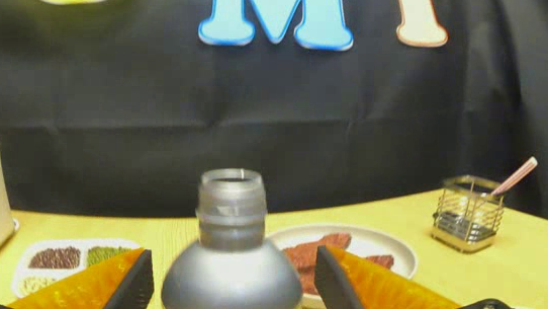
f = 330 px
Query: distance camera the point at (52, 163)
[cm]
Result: Its depth is about 50.7 cm.
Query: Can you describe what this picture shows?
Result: A gripper with orange pads is around a grey, bottle-like object with a narrow neck, in front of a yellow table holding a plate of reddish-brown pieces, a divided white tray and a small wire basket.
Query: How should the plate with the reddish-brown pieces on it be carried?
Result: Level, with a steady grip
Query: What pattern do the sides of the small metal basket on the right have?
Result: They have an open grid of thin metal wires.
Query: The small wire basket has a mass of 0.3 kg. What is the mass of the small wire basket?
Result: 0.3 kg
